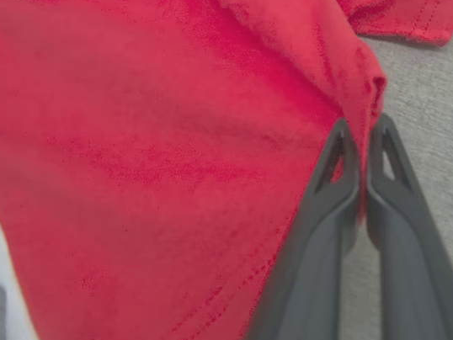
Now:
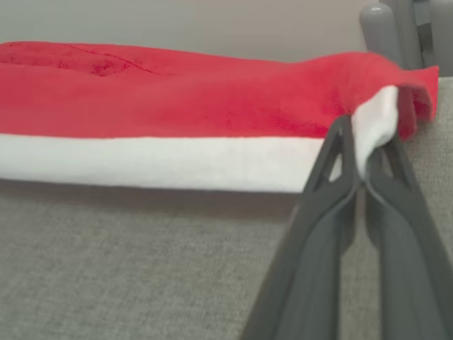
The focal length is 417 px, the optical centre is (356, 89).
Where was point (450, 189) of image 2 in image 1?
out of view
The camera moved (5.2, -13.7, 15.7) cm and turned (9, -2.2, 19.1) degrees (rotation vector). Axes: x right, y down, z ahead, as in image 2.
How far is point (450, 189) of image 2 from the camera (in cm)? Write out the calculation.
In image 1: out of view, so can't triangulate
Estimated depth ≈ 14.7 cm
